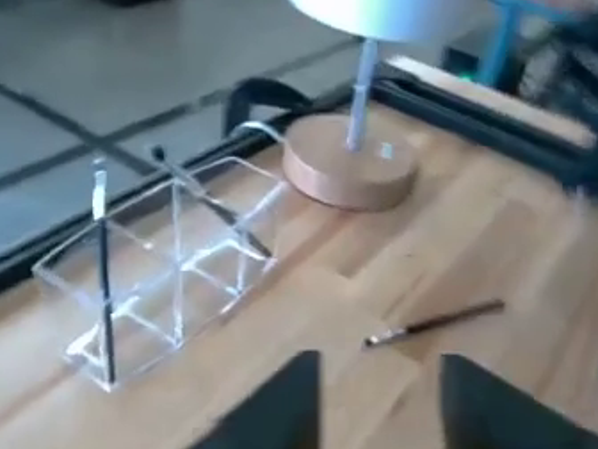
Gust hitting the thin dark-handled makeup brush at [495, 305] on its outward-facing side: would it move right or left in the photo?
Left.
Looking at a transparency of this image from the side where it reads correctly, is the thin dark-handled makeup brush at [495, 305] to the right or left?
Right.
